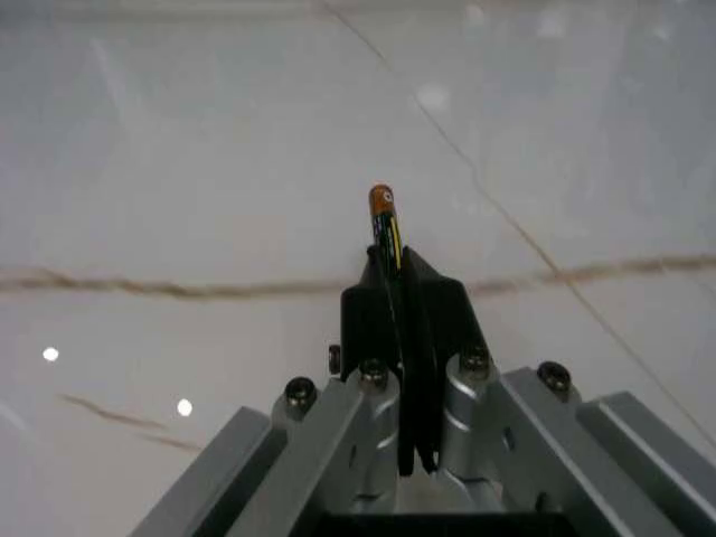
how far behind point column 298, row 148, depth-wise, is point column 171, row 53 in inches? Roughly is fine. Format: JSON
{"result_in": 3}
What is the depth value of point column 93, row 105 in inches? Roughly is fine. Format: JSON
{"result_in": 9}
Can you tell me whether point column 154, row 179 or point column 525, row 69 is closer to the camera? Format: JSON
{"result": "point column 154, row 179"}
Point column 194, row 65 is how far from the camera in inches? Roughly is fine. Format: JSON
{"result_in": 10}
Calculate the distance from point column 525, row 69 to point column 298, row 148. In inches, please. Roughly is fine. Format: JSON
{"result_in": 6}
Give the depth of point column 102, row 87 relative to the camera. In inches, please. Roughly is fine. Format: JSON
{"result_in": 10}
